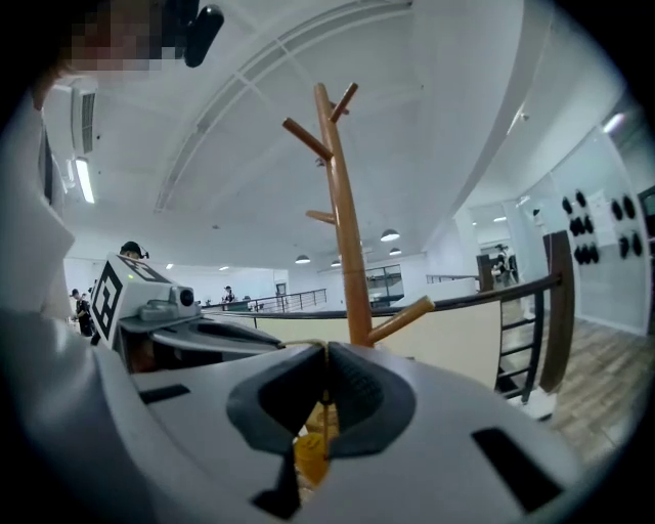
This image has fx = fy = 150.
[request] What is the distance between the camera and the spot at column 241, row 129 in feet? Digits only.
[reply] 5.7
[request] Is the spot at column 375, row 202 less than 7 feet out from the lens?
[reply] No.
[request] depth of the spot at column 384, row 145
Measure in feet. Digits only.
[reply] 7.8
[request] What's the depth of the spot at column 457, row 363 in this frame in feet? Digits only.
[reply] 2.0
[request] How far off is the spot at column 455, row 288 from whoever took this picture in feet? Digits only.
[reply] 6.1
